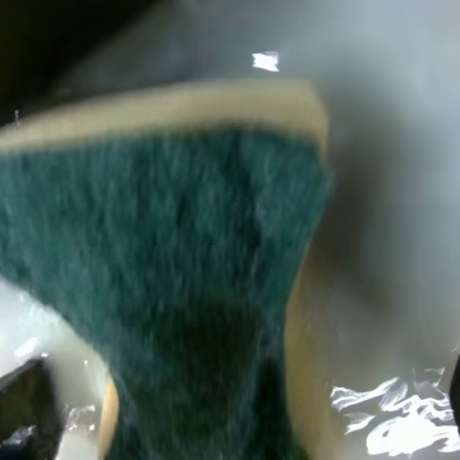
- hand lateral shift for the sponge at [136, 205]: Left 1.9 cm
